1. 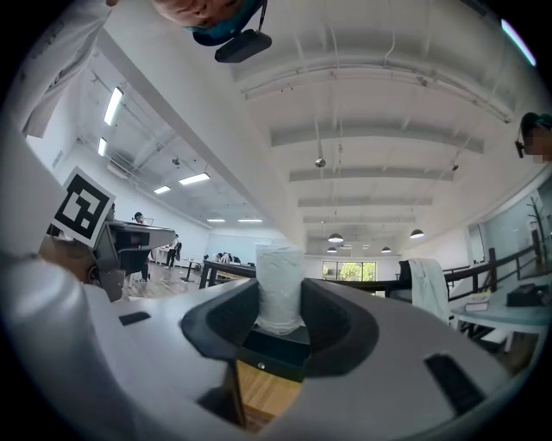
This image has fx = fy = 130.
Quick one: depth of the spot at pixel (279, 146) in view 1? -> roughly 271 cm
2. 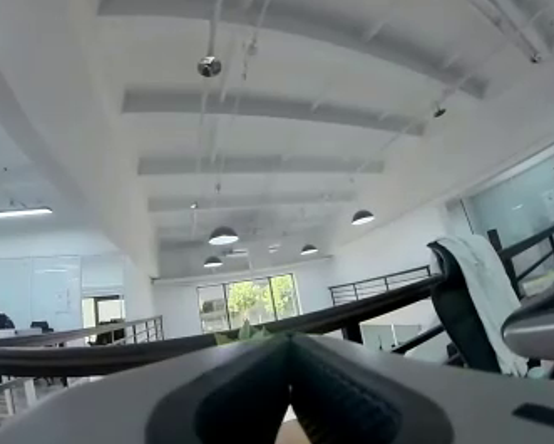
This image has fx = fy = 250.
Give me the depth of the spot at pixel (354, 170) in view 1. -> roughly 298 cm
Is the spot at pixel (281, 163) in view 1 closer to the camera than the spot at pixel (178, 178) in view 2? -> yes
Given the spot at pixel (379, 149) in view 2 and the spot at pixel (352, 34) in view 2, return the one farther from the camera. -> the spot at pixel (379, 149) in view 2
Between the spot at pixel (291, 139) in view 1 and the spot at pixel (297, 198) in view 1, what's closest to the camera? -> the spot at pixel (291, 139) in view 1
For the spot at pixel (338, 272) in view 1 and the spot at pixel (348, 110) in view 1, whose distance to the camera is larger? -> the spot at pixel (338, 272) in view 1
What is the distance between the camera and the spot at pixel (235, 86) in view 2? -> roughly 279 cm
